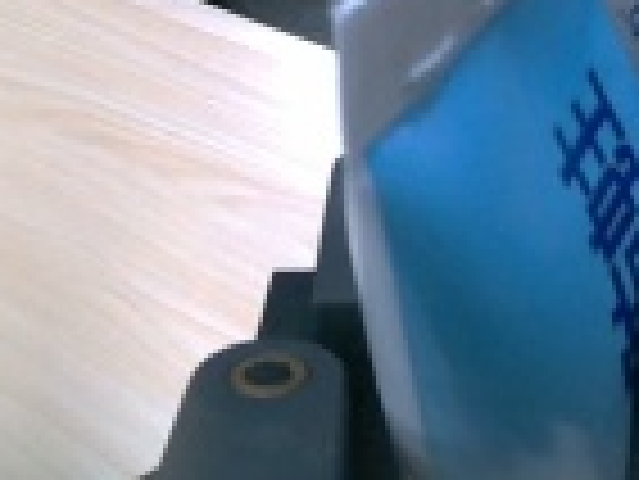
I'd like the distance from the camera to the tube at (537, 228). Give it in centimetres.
6.9
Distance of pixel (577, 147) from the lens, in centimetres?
6.9
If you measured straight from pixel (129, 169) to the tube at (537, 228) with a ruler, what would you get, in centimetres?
40.3
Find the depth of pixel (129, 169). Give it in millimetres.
457
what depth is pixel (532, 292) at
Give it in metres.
0.070
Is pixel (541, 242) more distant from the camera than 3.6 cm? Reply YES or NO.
YES
